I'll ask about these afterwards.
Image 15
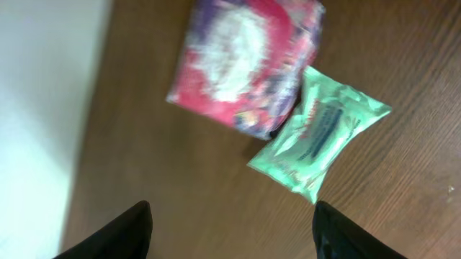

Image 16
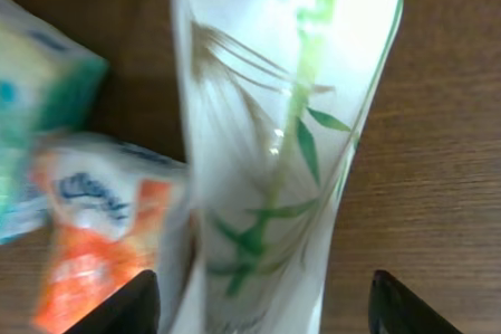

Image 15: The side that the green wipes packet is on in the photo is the right.
